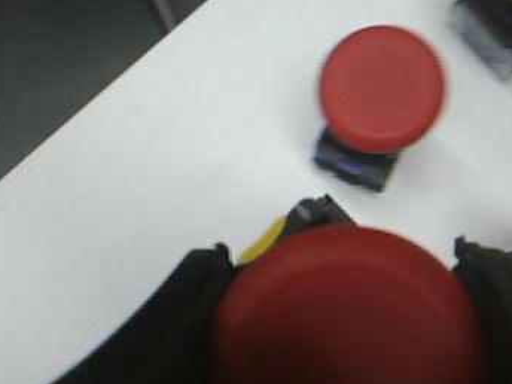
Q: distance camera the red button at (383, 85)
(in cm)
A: 21.0cm
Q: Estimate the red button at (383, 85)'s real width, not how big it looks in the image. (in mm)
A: 36mm
